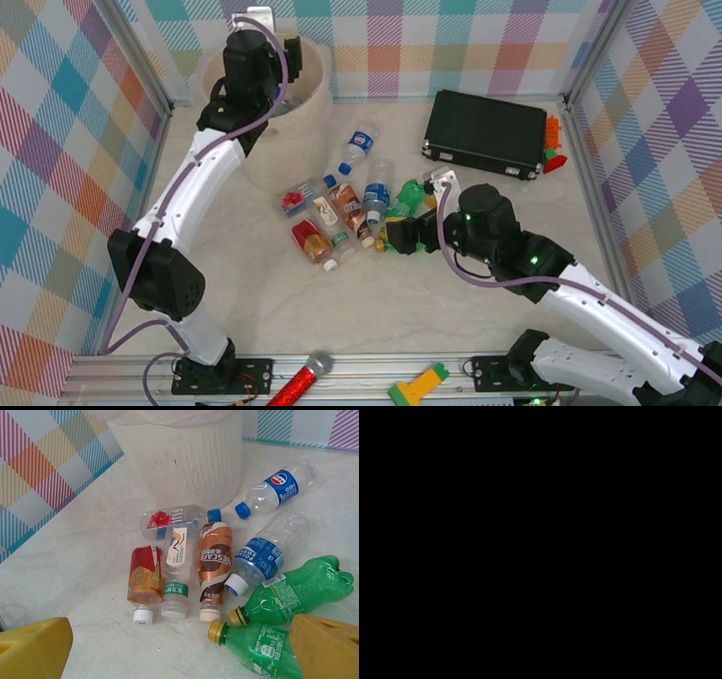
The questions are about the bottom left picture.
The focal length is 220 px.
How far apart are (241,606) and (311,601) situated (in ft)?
0.330

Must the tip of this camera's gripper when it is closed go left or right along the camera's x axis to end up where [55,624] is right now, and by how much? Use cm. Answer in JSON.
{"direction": "left", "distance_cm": 4.7}

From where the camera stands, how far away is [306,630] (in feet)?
0.272

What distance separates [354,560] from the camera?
1.112ft

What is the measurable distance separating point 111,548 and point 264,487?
34.6cm

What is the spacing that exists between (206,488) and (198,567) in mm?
154

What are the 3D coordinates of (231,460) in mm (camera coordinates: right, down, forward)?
(99, -156, 402)

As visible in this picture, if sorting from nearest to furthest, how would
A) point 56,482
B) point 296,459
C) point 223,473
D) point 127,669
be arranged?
point 127,669
point 223,473
point 296,459
point 56,482

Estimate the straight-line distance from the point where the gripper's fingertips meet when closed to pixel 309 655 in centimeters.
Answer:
4.9

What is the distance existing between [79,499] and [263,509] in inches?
20.53

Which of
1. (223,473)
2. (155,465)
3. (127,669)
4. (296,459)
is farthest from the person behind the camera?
(296,459)

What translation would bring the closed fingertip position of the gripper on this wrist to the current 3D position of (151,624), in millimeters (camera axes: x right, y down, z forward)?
(-44, 98, 277)

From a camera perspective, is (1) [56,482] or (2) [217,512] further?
(1) [56,482]

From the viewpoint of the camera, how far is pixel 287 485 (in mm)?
398

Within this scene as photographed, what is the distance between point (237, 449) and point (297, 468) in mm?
113

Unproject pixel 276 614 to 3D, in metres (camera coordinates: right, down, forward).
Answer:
(0.129, 0.090, 0.284)

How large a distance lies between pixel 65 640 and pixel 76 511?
0.609m

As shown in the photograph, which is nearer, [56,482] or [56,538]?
[56,538]

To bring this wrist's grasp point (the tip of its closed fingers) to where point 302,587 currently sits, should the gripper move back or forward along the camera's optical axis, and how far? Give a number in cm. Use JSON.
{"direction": "forward", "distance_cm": 18.6}

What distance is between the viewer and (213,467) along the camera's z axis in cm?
38.4

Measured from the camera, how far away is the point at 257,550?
12.74 inches

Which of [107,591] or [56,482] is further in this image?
[56,482]

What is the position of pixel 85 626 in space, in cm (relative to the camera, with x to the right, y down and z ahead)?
(-16.8, 14.9, 40.3)

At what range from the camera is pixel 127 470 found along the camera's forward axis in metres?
0.683

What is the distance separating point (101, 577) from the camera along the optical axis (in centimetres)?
46.1

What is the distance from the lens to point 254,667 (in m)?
0.258

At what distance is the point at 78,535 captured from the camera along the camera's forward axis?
563mm
